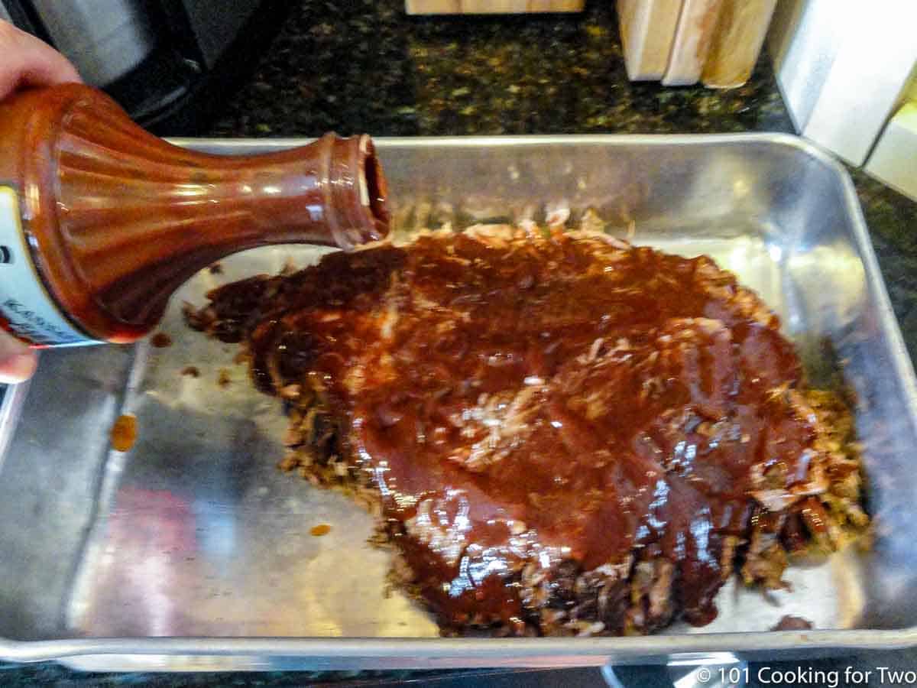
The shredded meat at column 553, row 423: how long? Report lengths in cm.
Approx. 28 centimetres.
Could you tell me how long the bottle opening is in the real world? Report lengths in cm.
Approx. 4 centimetres.
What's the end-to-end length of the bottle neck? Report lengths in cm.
Approx. 12 centimetres.
